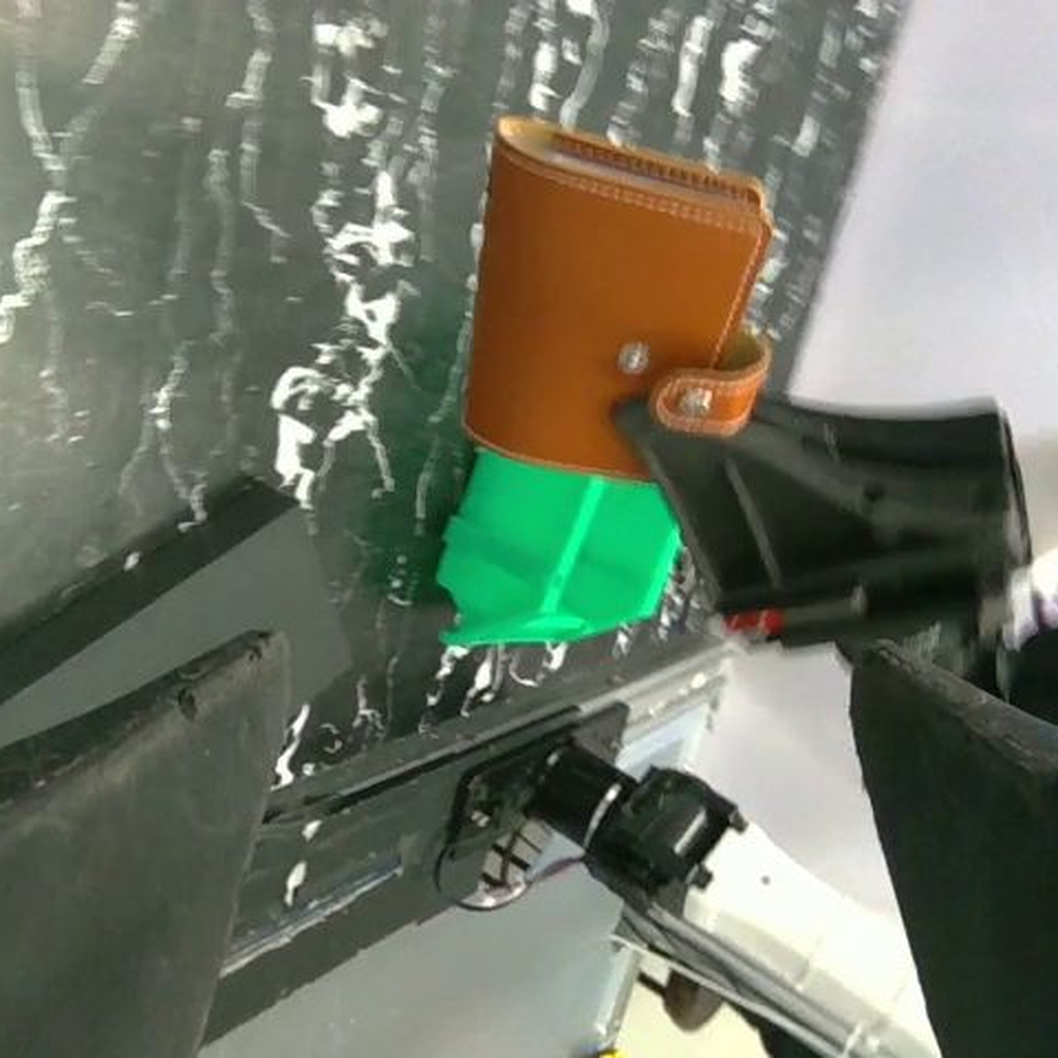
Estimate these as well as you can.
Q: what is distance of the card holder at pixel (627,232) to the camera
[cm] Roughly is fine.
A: That's 25 cm.
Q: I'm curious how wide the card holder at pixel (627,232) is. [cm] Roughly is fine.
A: That'd be about 8 cm.
